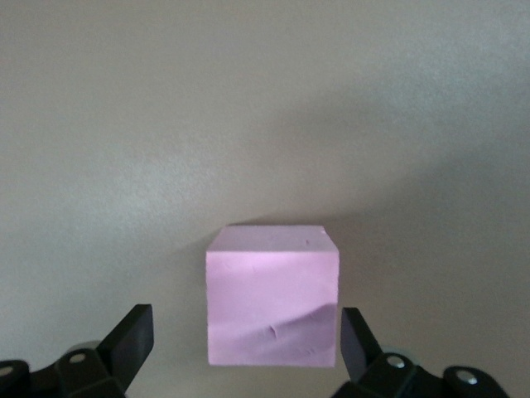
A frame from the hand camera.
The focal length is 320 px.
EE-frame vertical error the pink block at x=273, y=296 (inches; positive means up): 0.7
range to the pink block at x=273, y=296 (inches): 6.1
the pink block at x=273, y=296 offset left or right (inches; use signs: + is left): -0.5
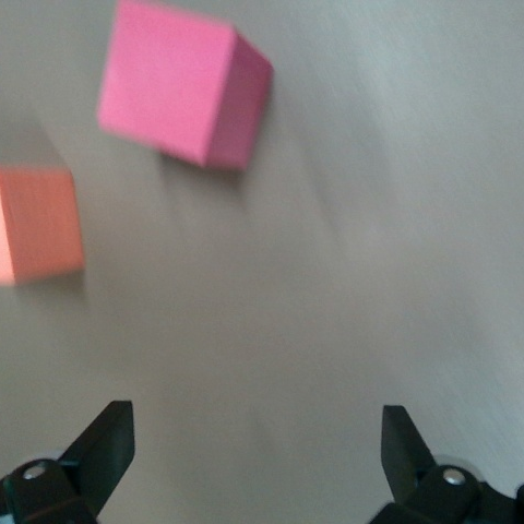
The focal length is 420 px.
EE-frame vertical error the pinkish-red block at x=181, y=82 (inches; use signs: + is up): 5.7
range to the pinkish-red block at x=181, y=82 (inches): 7.6
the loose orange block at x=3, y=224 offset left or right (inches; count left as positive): 5.7
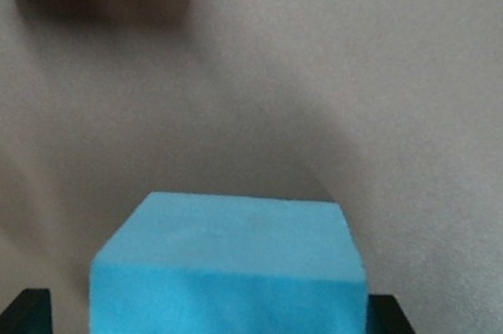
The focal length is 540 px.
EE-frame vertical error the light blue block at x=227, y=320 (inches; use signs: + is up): 0.9
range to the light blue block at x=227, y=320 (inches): 4.6
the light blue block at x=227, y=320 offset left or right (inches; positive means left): -0.3
